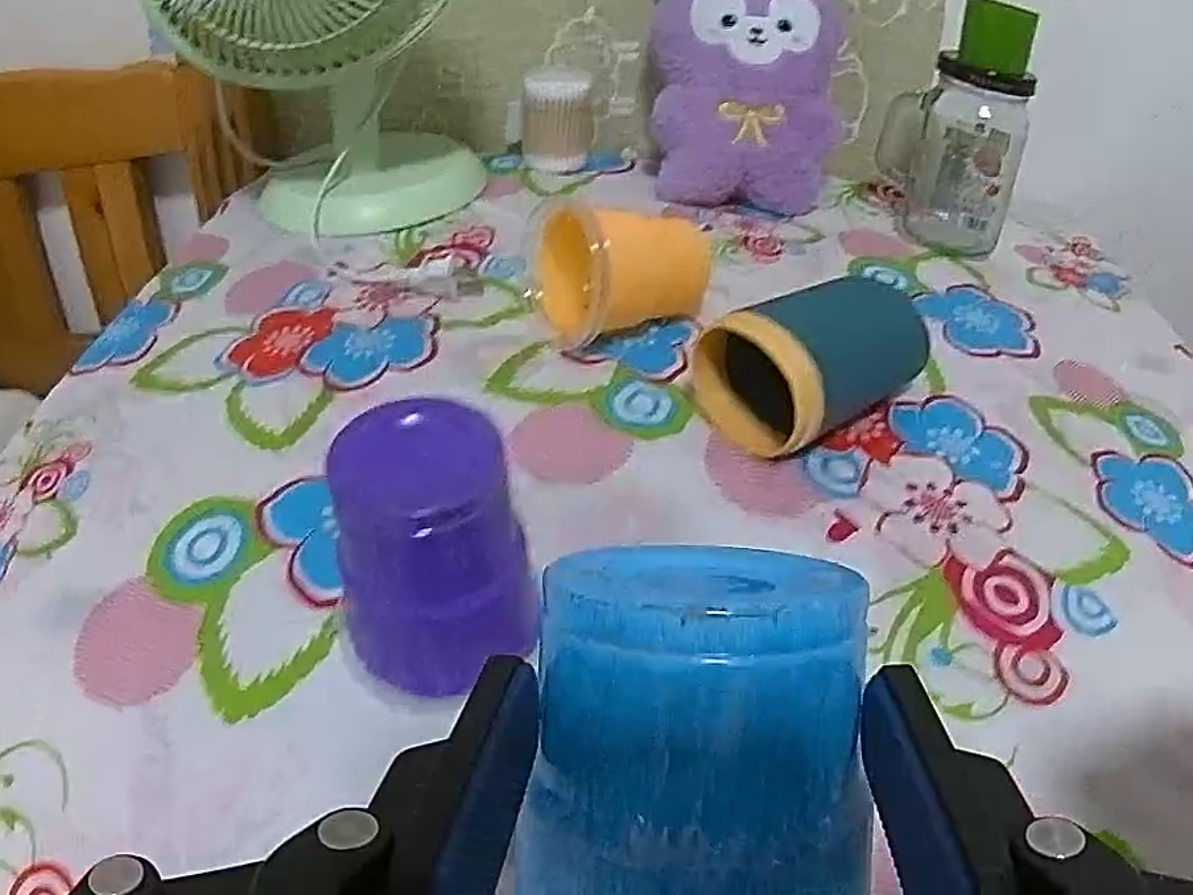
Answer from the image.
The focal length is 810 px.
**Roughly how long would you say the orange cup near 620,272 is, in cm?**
9.3 cm

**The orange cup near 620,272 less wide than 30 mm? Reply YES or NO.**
NO

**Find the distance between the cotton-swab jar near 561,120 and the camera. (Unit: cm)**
57.6 cm

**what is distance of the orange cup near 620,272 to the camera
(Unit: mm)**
377 mm

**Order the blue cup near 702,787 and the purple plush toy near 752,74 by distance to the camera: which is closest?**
the blue cup

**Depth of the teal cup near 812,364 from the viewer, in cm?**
32.6 cm

